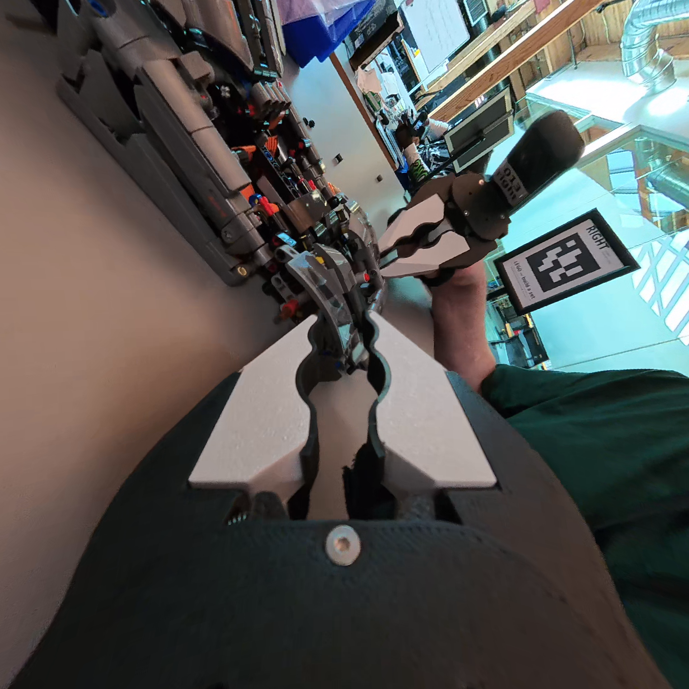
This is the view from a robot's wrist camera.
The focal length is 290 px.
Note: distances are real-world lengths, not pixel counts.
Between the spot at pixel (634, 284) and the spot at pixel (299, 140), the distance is 3491mm.
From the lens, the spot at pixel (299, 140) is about 176mm away.
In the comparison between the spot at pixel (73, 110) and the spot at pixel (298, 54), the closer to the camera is the spot at pixel (73, 110).
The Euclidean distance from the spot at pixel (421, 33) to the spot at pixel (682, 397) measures 5969mm.
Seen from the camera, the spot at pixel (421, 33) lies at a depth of 4150mm.
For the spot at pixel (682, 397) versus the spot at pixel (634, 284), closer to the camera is the spot at pixel (682, 397).
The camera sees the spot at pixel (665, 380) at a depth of 346mm.
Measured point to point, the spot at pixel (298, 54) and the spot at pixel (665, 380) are 583mm apart.
